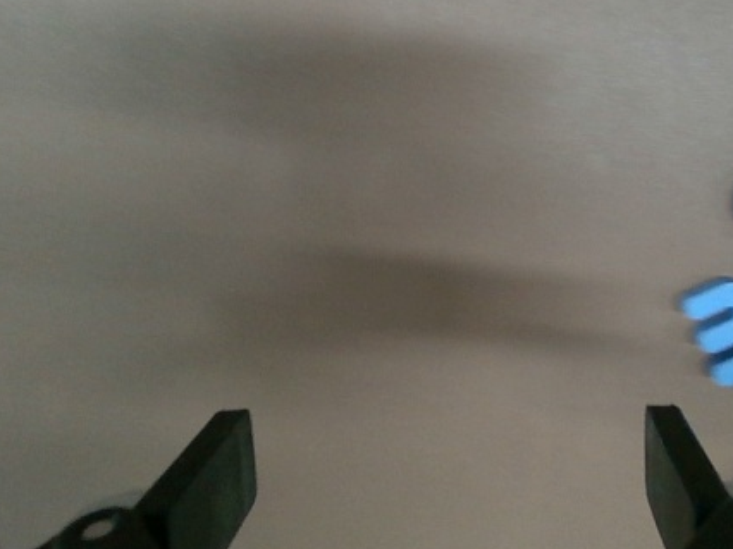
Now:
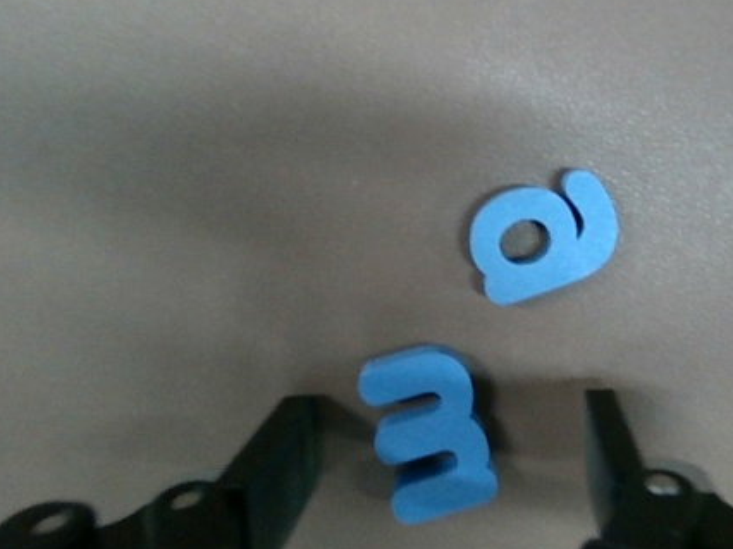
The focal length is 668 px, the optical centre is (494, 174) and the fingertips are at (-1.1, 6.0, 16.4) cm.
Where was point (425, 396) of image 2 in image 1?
[728, 310]
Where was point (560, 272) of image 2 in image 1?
out of view
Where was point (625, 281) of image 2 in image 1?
out of view
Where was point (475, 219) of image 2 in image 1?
out of view
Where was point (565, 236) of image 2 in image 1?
out of view
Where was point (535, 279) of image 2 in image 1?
out of view
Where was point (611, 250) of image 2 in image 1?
out of view
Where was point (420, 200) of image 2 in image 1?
[696, 181]
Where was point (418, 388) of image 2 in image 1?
[722, 305]
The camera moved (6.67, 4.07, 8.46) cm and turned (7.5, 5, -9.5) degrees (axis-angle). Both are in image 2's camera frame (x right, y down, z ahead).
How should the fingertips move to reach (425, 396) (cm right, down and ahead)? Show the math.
Same point in image 1: (728, 310)
Lens distortion: small
Corrected for the turn = (728, 310) rotated by (-7.5, -5, 9.5) degrees = (639, 432)
Shift in x = 639 - 425 = 214 px
Pixels from centre = 639 - 494 = 145 px
Depth = (focal length × move right - pixels from centre × move ahead) / shift = (668 × 6.67 - 145 × 8.46) / 214 = (4455.56 - 1226.7) / 214 = 3228.86 / 214 = 15.1 cm
Right of the camera = (x - centre x) × depth / focal length = (425 - 494) × 15.1 / 668 = -1.6 cm
Down from the camera = (y - centre y) × depth / focal length = (396 - 174) × 15.1 / 668 = 5.0 cm
From the fingertips = (right, down, depth) - fingertips = (-1.6, 5.0, 15.1) - (-1.1, 6.0, 16.4) = (-0.5, -1.0, -1.3) cm
Between the fingers? maybe
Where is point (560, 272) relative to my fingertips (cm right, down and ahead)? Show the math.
Same point in image 1: out of view, so can't triangulate
Depth by eye ≈ 14.7 cm
Right of the camera = (x - centre x) × depth / focal length = (560 - 494) × 14.7 / 668 = 1.5 cm
Down from the camera = (y - centre y) × depth / focal length = (272 - 174) × 14.7 / 668 = 2.2 cm
From the fingertips = (right, down, depth) - fingertips = (1.5, 2.2, 14.7) - (-1.1, 6.0, 16.4) = (2.6, -3.8, -1.7) cm
Between the fingers? no
